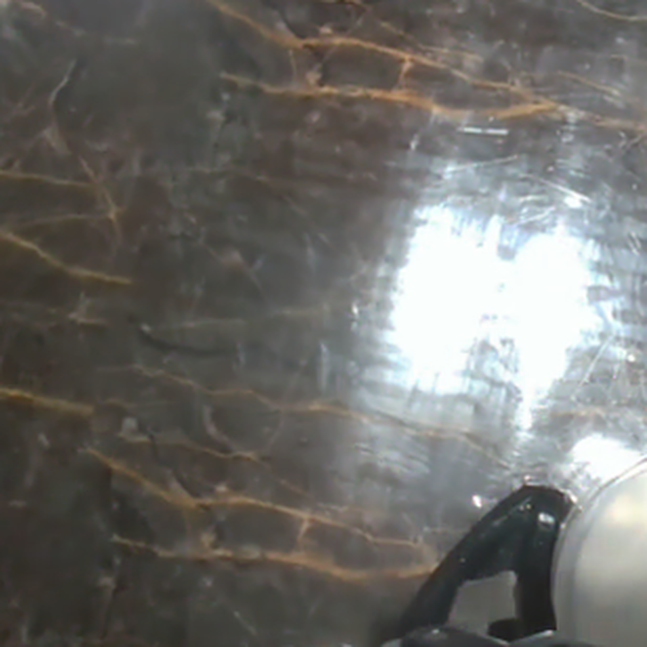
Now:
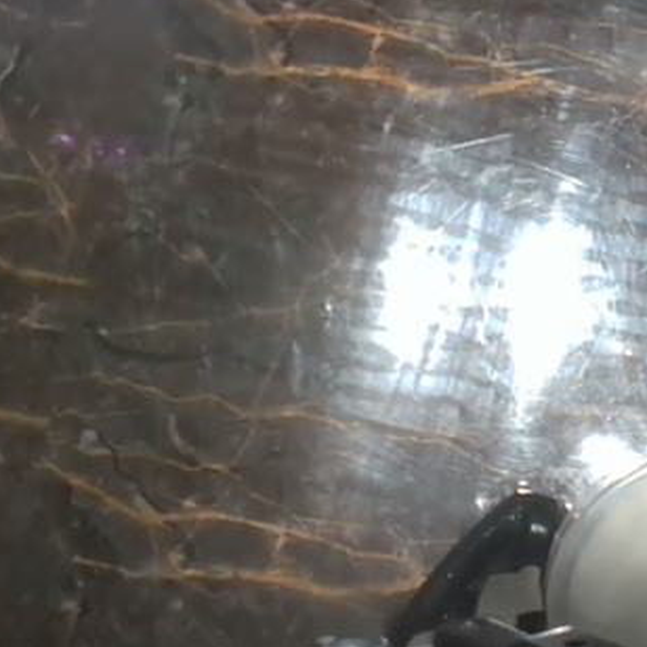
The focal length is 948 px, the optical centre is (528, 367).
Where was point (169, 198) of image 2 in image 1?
[210, 205]
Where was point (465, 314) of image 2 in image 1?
[481, 319]
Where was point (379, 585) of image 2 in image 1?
[395, 568]
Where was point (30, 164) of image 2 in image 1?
[82, 170]
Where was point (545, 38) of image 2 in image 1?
[561, 67]
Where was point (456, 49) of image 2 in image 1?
[479, 75]
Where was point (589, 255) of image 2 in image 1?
[597, 267]
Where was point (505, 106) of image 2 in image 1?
[522, 128]
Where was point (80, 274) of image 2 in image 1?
[126, 273]
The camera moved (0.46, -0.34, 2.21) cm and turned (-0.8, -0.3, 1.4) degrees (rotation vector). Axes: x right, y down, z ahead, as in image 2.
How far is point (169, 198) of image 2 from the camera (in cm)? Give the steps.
In image 1: (210, 205)
Lens distortion: small
Corrected for the turn = (210, 205) rotated by (0.8, 0.3, -1.4) degrees = (211, 199)
Parallax in x = 211 - 169 = 42 px
Pixels from centre = 211 - 528 = -317 px
Depth = (focal length * move right - pixels from centre * move ahead) / parallax = (948 * 0.46 - (-317) * 2.21) / 42 = (436.08 - (-700.57)) / 42 = 1136.65 / 42 = 27.1 cm
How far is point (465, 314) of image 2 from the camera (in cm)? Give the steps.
In image 1: (481, 319)
Lens distortion: small
Corrected for the turn = (481, 319) rotated by (0.8, 0.3, -1.4) degrees = (485, 307)
Parallax in x = 485 - 465 = 20 px
Pixels from centre = 485 - 528 = -43 px
Depth = (focal length * move right - pixels from centre * move ahead) / parallax = (948 * 0.46 - (-43) * 2.21) / 20 = (436.08 - (-95.03)) / 20 = 531.11 / 20 = 26.6 cm
